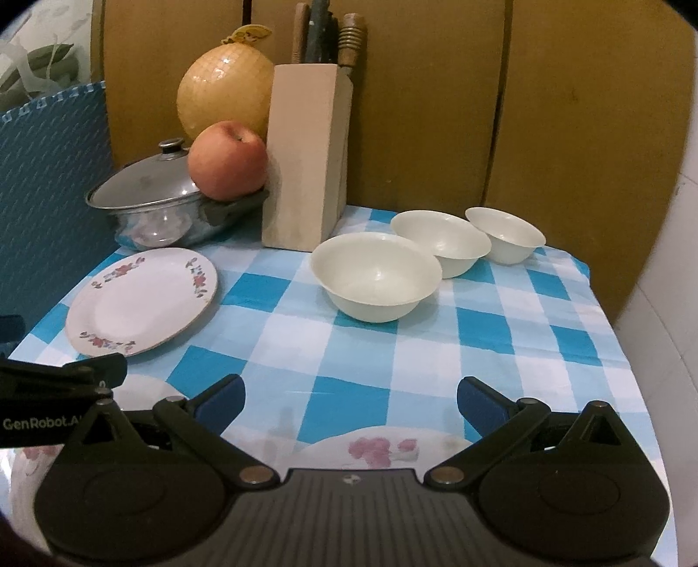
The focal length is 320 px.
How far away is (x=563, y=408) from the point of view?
0.716ft

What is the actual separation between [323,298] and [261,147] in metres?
0.16

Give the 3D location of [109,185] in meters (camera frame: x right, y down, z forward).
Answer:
(-0.351, -0.170, 0.351)

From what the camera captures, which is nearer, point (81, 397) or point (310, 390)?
point (81, 397)

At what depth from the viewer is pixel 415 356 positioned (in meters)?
0.26

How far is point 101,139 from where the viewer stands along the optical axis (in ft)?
1.74

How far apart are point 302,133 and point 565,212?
406 mm

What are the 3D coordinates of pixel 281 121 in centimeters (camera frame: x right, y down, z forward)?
(-7.6, -19.7, 30.7)

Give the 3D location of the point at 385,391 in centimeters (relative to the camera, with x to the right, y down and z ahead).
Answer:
(2.4, 6.4, 23.0)

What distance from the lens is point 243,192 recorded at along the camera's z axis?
0.973ft

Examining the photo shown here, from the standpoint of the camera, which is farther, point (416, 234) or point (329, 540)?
point (416, 234)

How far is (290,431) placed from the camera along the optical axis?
199 mm

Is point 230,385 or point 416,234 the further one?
point 416,234

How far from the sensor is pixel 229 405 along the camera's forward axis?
11.2 centimetres

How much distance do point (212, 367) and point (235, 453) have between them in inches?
7.46

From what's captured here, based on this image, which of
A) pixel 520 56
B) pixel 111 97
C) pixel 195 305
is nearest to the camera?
pixel 195 305

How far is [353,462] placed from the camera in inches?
6.86

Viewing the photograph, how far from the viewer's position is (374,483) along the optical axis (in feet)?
0.18

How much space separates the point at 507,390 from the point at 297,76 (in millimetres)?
364

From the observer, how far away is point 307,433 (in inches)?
7.80

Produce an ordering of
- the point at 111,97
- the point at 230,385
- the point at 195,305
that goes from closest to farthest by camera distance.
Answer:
the point at 230,385, the point at 195,305, the point at 111,97

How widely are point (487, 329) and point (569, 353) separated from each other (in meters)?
0.09

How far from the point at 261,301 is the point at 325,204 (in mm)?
133
